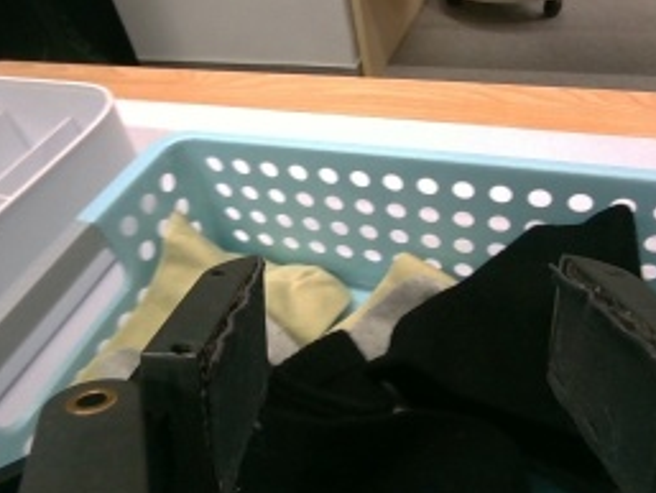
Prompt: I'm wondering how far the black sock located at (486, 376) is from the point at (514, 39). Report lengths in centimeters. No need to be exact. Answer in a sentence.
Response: The black sock located at (486, 376) lies at a distance from the point at (514, 39) of about 166cm.

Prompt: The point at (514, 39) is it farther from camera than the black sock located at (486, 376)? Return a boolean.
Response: True

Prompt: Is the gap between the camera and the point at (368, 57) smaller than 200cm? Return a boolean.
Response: True

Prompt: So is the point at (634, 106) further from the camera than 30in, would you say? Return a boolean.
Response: False

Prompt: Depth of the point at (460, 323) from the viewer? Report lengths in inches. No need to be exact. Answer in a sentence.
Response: The distance between the lens and the point at (460, 323) is 8in.

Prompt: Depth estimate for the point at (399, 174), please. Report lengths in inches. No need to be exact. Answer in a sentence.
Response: From the viewpoint of this photo, the point at (399, 174) is 9in away.

